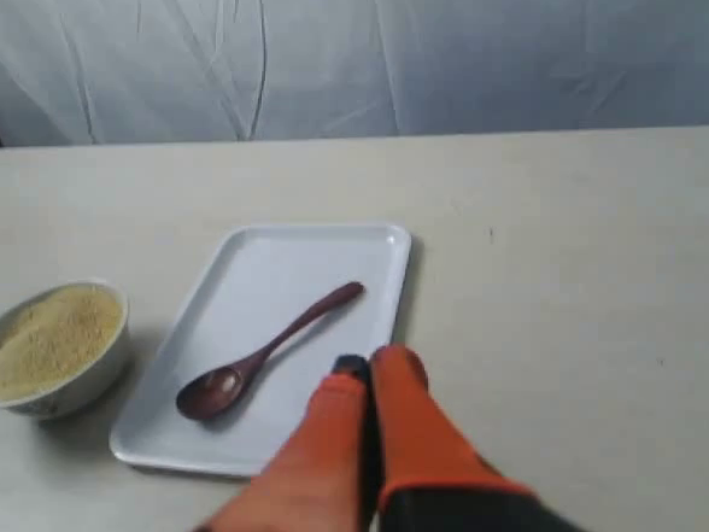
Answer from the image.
How far off is the spot at pixel <268, 410> from whoever took this picture? Roughly is fine.
=> approx. 45 cm
What's the range from the camera to the spoon at <267, 355>? Roughly is fine.
=> approx. 48 cm
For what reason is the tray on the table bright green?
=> The tray is not green; it is white.
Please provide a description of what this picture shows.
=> An orange and black gripper is positioned over a pale table that holds a white tray with a dark reddish-brown spoon on it, beside a bowl of tan granular material.
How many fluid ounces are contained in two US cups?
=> 16 US fluid ounces
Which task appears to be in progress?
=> Possibly picking up the spoon
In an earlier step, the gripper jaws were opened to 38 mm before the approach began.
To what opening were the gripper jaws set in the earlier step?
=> The gripper jaws were opened to 38 mm.
